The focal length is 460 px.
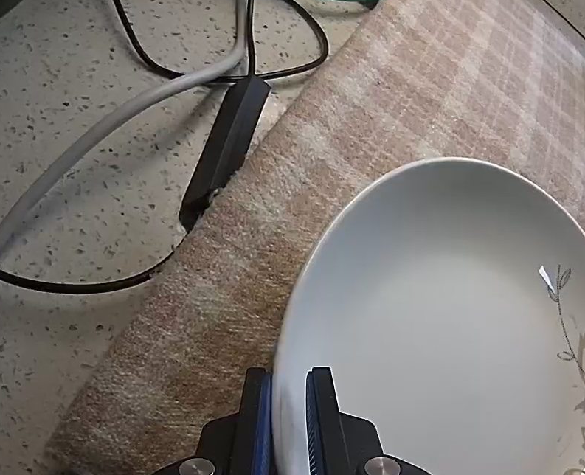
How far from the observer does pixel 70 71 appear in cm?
19.2

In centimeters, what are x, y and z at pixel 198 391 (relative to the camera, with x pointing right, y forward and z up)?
(-3.0, 13.5, -4.8)

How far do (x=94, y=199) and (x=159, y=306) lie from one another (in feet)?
0.219

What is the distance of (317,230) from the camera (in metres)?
0.169

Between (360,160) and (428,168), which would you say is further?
(360,160)

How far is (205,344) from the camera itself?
0.140 metres

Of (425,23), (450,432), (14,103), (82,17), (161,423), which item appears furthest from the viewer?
(425,23)

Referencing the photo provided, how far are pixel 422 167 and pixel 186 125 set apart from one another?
0.108 m

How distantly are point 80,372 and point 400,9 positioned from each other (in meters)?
0.242

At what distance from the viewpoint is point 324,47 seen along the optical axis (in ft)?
0.804

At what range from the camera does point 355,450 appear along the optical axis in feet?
0.271

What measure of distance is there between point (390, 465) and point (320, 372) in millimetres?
41

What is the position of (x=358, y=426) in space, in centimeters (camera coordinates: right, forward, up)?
(1.4, 9.1, -4.1)

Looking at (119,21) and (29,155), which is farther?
(119,21)

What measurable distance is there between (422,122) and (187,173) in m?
0.115

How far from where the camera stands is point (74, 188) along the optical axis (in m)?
0.173

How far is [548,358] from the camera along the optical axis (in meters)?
0.178

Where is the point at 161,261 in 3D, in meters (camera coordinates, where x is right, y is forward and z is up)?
(-0.049, 0.163, -0.009)

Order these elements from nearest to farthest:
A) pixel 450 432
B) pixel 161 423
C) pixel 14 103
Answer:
pixel 161 423
pixel 450 432
pixel 14 103

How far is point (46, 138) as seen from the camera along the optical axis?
0.177 metres

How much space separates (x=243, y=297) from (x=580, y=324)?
15.7 centimetres

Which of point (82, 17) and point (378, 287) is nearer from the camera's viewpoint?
point (378, 287)

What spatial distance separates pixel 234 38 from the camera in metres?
0.231
